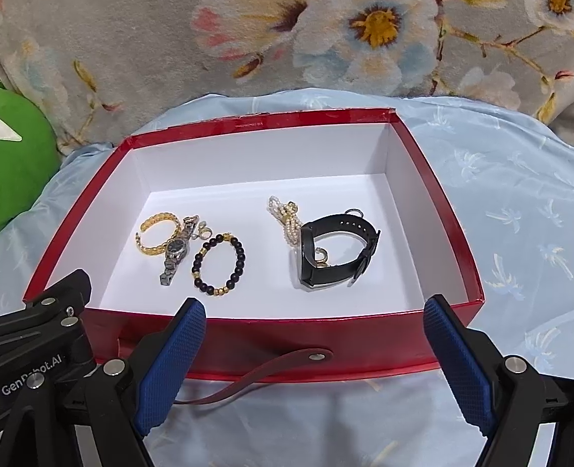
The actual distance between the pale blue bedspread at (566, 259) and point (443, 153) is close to two hundred eleven millimetres.
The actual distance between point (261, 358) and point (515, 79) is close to five hundred forty millimetres.
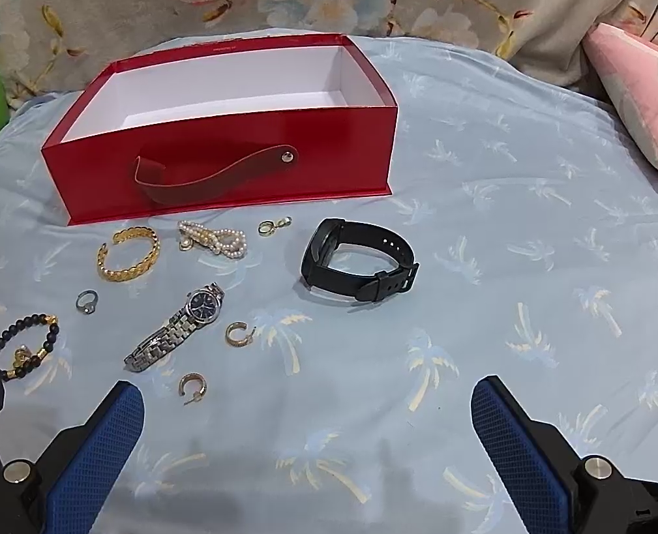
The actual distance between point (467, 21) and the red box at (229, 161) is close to five hundred forty-eight millimetres.
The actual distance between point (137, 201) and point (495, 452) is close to three hundred fifty-six millimetres.
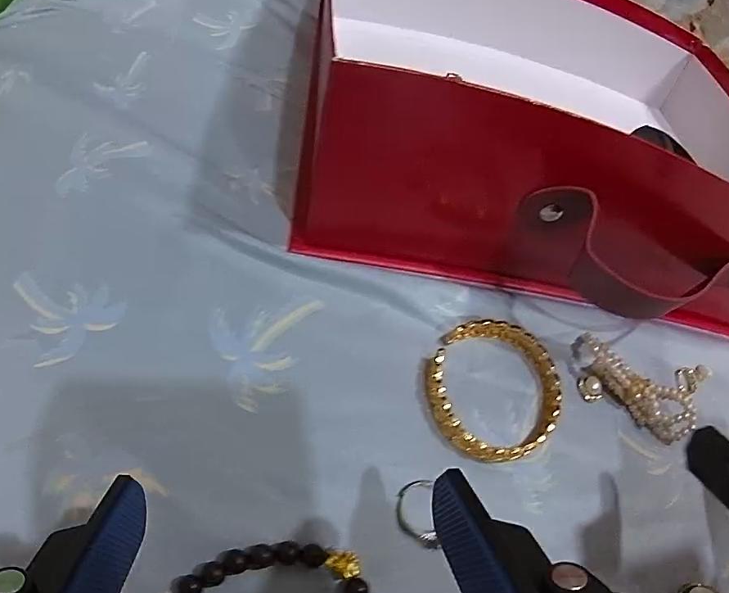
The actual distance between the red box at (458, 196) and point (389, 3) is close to two hundred forty millimetres.
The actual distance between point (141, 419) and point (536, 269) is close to one hundred seventy-eight millimetres.
